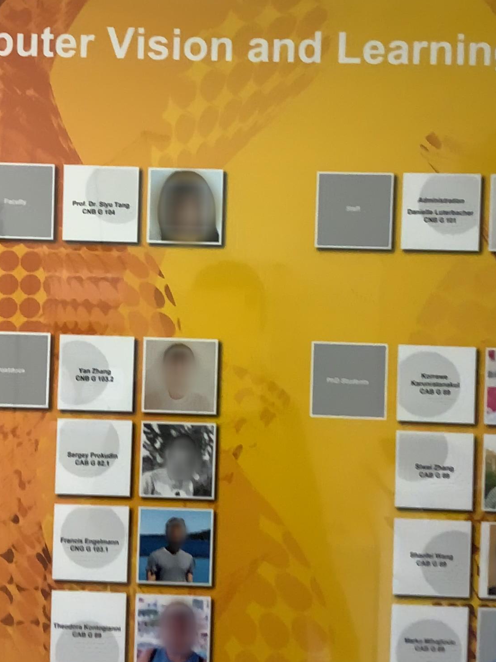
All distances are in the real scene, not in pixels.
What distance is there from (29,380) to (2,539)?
162mm

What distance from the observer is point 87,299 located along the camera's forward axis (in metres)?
0.72

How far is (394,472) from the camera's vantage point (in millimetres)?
726

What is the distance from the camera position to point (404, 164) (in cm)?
71

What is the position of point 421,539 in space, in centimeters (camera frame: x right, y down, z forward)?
(17, 21, 73)

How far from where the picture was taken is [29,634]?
73 centimetres

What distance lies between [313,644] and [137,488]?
233 mm

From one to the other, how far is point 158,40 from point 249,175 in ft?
0.53

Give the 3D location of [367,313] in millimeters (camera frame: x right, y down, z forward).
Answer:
(118, -18, 716)

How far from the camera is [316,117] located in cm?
71

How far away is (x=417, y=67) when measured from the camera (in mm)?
705

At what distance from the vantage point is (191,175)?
0.71 meters

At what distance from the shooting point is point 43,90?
710mm

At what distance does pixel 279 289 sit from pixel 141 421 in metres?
0.19

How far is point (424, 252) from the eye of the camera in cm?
71

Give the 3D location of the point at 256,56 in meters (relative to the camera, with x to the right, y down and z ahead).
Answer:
(0.01, -0.27, 0.71)

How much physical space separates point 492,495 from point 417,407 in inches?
4.4

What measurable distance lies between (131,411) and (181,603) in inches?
7.8
